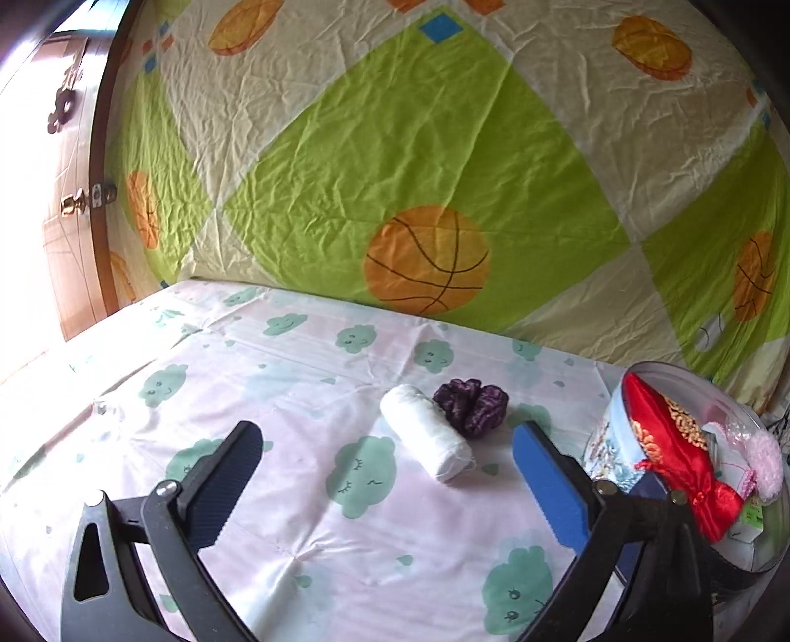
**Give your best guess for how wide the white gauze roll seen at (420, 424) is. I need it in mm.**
Close to 34 mm.

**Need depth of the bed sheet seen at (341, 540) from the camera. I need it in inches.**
Approximately 6 in.

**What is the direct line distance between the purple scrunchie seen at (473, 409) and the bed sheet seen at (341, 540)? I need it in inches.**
They're about 5 in apart.

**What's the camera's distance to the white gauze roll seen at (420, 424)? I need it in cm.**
It's roughly 20 cm from the lens.

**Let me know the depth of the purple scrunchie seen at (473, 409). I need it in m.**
Approximately 0.22 m.

